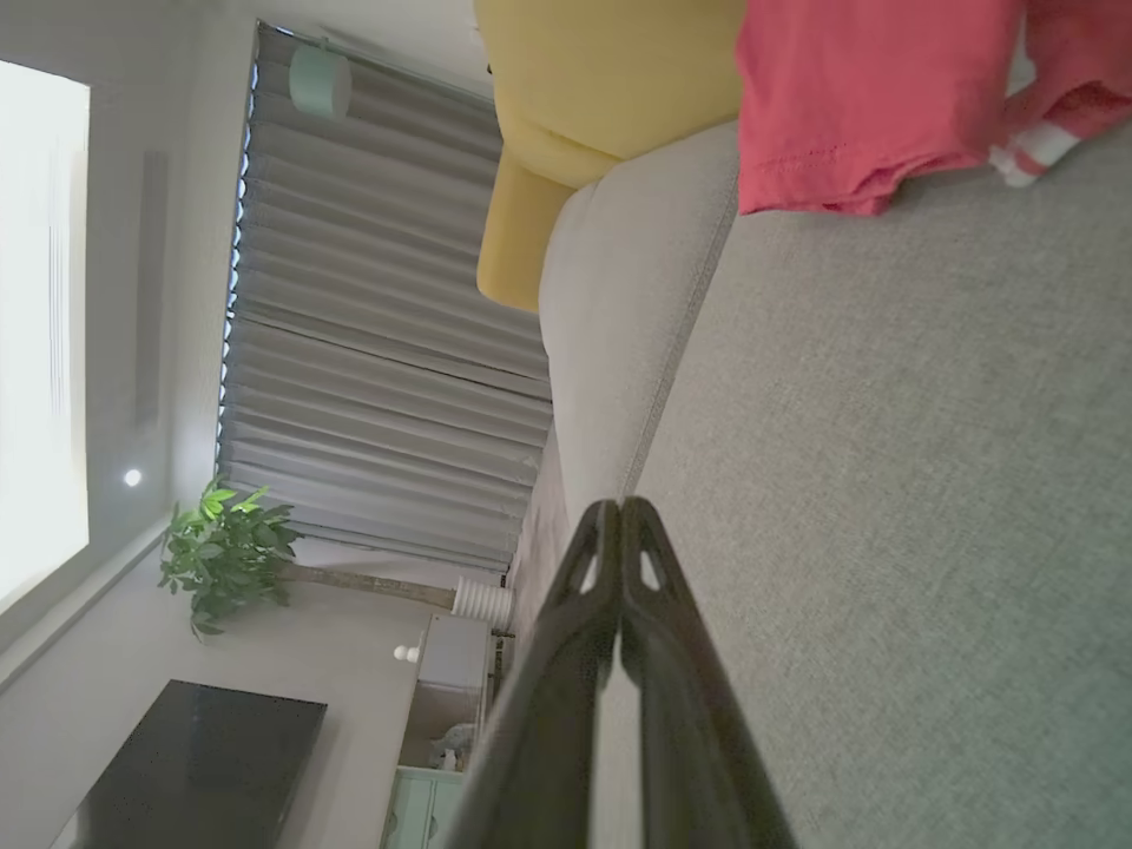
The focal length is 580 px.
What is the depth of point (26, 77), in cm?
192.8
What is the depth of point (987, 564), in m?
0.140
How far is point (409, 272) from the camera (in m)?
3.463
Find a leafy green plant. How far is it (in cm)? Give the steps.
Location: (224, 555)
Endpoints: (212, 635), (239, 494)
Size in the image = √((239 - 212)² + (635 - 494)²) = 144 px
Real size ≈ 77.6 cm
Distance from the camera = focal length · real size / size in the image = 580 · 77.6 / 144 = 312.6 cm
